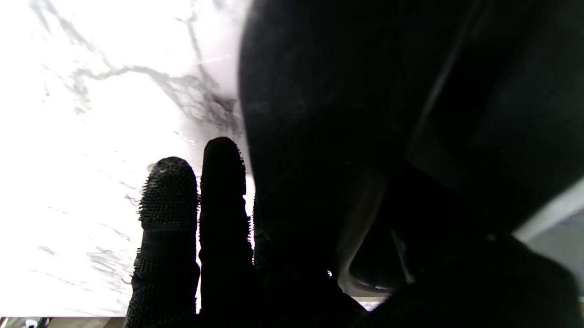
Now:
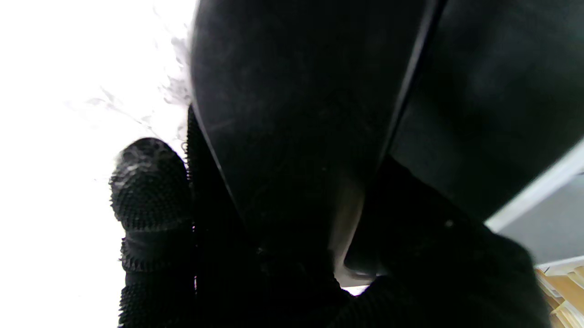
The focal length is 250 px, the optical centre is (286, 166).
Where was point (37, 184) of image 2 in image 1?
[110, 152]
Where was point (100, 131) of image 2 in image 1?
[186, 109]
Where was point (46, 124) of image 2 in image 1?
[140, 96]
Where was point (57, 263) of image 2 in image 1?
[97, 234]
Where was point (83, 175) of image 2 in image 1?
[155, 149]
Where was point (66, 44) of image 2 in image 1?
[188, 23]
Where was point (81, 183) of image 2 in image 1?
[150, 157]
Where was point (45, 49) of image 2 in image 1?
[167, 26]
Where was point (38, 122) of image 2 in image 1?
[134, 93]
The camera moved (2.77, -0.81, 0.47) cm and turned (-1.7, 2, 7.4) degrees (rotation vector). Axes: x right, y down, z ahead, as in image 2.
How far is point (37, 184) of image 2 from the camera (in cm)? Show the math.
Match in image 1: (110, 152)
Lens distortion: small
Without the rotation = (110, 152) rotated by (1.7, -2, -7.4) degrees = (96, 168)
Shift in x = 96 - 37 = 59 px
Pixels from centre = 96 - 286 = -190 px
Depth = (focal length * move right - pixels from centre * move ahead) / shift = (250 * 2.77 - (-190) * 0.47) / 59 = (692.5 - (-89.3)) / 59 = 781.8 / 59 = 13.3 cm
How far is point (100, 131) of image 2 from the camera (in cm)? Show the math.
Match in image 1: (186, 109)
Lens distortion: small
Without the rotation = (186, 109) rotated by (1.7, -2, -7.4) degrees = (168, 114)
Shift in x = 168 - 100 = 68 px
Pixels from centre = 168 - 286 = -118 px
Depth = (focal length * move right - pixels from centre * move ahead) / shift = (250 * 2.77 - (-118) * 0.47) / 68 = (692.5 - (-55.46)) / 68 = 747.96 / 68 = 11.0 cm
